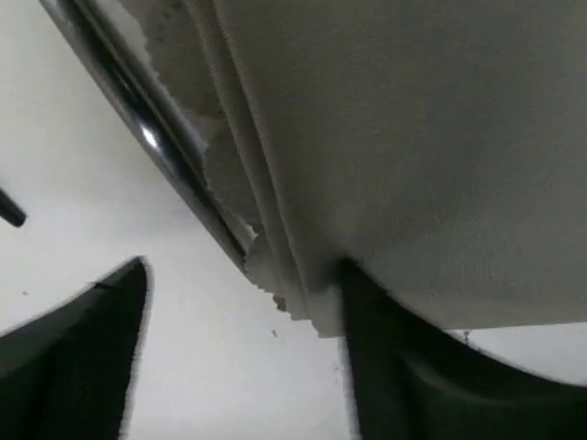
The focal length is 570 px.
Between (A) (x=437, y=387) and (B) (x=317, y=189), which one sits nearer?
(A) (x=437, y=387)

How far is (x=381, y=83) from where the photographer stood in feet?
0.363

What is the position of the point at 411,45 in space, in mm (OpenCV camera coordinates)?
(22, -33, 106)

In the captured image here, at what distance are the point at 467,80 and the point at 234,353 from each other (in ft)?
0.498

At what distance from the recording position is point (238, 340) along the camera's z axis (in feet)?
0.719

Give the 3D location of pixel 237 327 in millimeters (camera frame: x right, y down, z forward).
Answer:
(-21, 40, 213)

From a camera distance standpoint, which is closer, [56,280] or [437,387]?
[437,387]

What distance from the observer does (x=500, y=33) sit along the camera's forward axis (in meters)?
0.105

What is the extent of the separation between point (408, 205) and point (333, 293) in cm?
3.3

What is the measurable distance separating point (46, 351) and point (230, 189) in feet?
0.204

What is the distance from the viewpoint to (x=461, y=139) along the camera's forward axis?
0.121 meters

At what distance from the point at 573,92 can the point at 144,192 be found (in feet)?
0.364

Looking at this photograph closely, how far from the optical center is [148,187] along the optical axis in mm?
160

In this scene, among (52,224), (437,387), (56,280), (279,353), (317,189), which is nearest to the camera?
(437,387)

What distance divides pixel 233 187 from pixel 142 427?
19.4 centimetres

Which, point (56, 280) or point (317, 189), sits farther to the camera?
point (56, 280)

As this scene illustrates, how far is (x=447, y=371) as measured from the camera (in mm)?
78

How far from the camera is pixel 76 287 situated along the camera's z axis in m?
0.195

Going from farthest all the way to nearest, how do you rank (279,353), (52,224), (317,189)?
(279,353)
(52,224)
(317,189)

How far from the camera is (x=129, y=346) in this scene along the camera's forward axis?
5.13 inches

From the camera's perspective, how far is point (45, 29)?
0.124 metres

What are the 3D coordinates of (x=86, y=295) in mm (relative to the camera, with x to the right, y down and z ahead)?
(-42, 15, 113)
